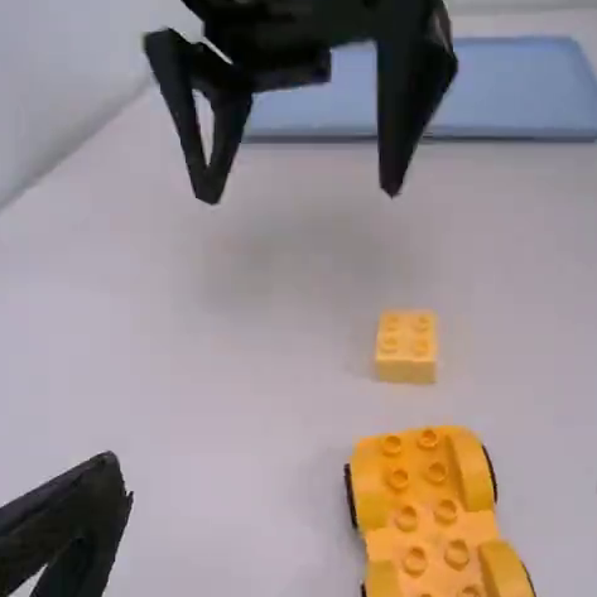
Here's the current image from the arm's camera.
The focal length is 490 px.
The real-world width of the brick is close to 0.032 meters.
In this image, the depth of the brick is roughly 0.260 meters.
